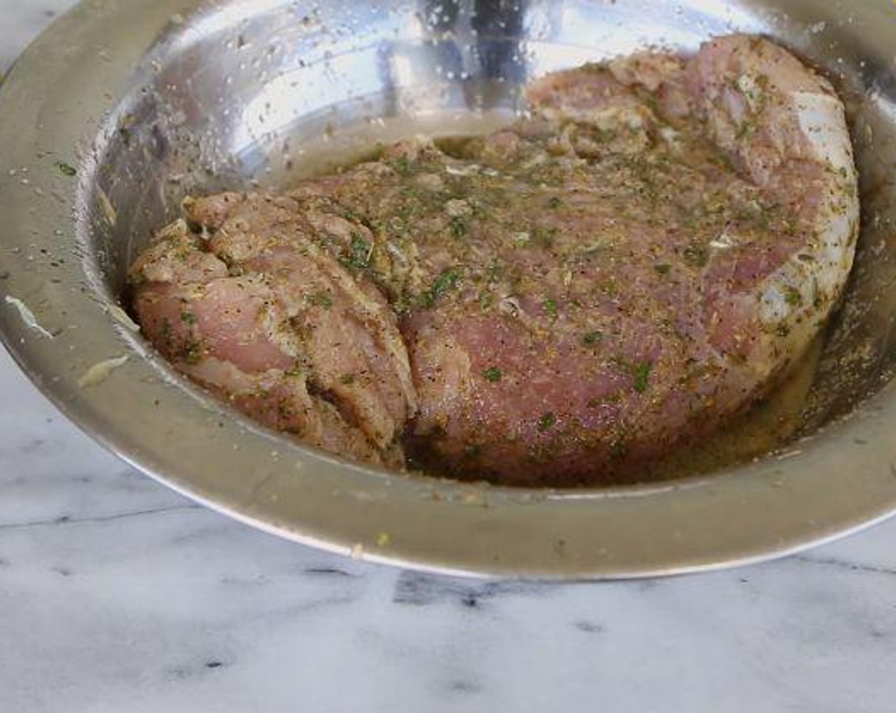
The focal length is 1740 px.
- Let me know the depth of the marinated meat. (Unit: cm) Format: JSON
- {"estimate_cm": 51.4}
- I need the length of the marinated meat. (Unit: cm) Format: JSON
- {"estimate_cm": 21.0}
